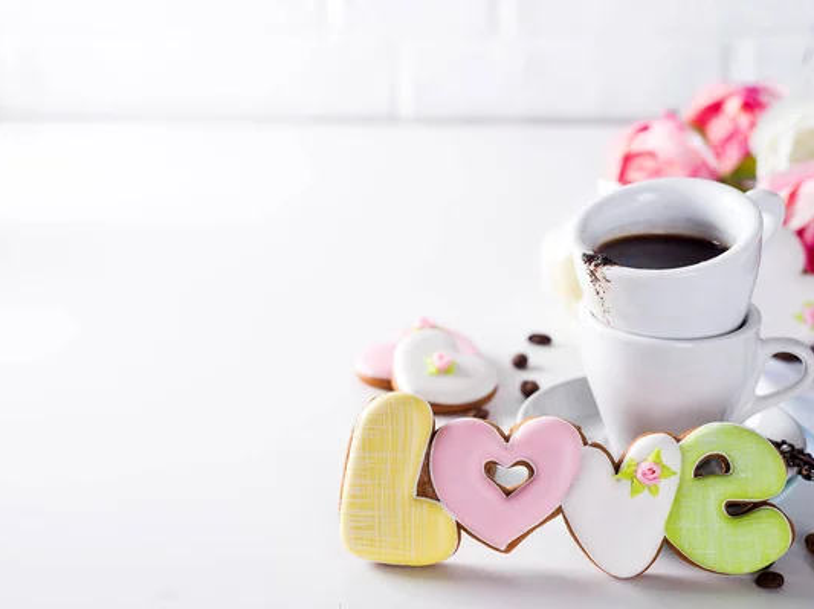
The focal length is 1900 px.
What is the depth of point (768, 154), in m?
0.988
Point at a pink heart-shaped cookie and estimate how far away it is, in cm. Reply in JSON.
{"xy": [504, 451], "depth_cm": 71.5}
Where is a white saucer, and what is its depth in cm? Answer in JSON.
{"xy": [593, 426], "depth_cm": 81.8}
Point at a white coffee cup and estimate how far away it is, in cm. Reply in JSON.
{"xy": [681, 379], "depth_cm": 74.8}
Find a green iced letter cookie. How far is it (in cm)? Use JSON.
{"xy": [723, 487], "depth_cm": 71.7}
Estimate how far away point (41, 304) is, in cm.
98.8
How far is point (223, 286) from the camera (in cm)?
101.4
